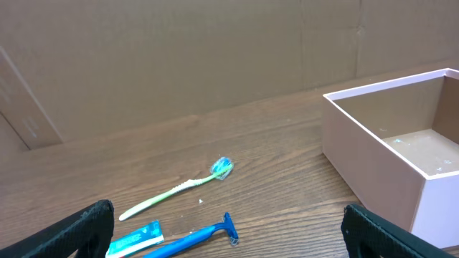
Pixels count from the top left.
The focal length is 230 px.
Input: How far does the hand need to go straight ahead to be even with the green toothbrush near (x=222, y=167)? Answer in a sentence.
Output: Depth-wise, along the approach, the green toothbrush near (x=222, y=167) lies in front of the fingers by 24.9 centimeters.
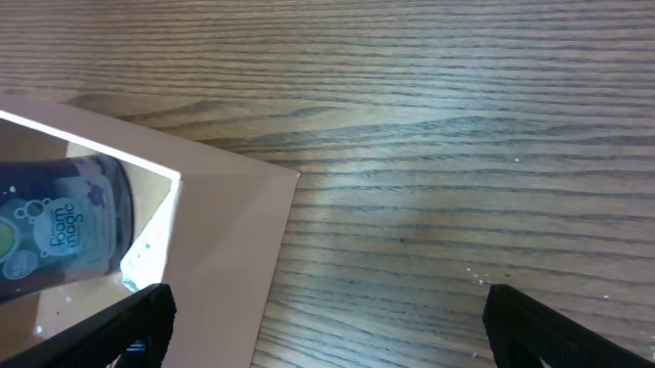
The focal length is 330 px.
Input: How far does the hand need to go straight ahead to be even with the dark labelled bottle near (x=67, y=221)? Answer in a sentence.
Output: Depth-wise, along the approach, the dark labelled bottle near (x=67, y=221) lies in front of the fingers by 9.2 centimeters.
